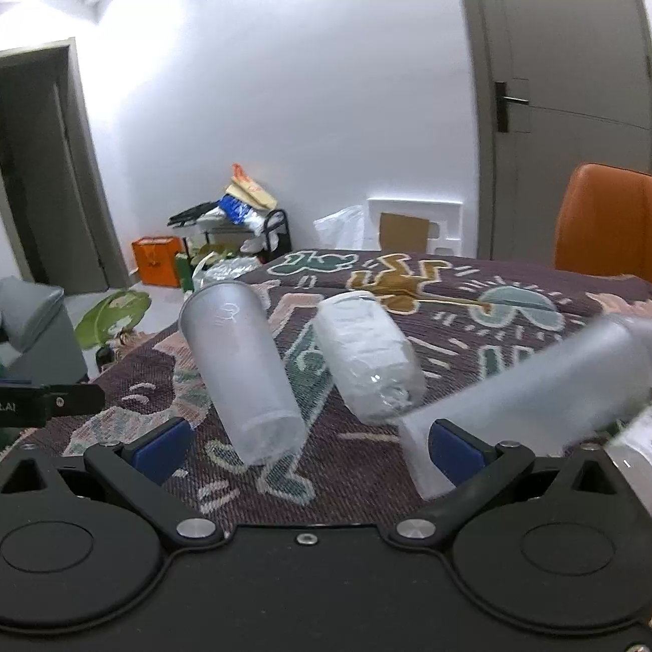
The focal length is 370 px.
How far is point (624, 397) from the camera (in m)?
0.19
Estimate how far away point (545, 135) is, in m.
1.17
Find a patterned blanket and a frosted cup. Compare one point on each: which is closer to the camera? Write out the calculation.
Patterned blanket: pixel (473, 318), depth ≈ 37.9 cm
Frosted cup: pixel (225, 329), depth ≈ 29.5 cm
Comparison: 29.5 < 37.9
Closer: frosted cup
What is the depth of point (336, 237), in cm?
167.3
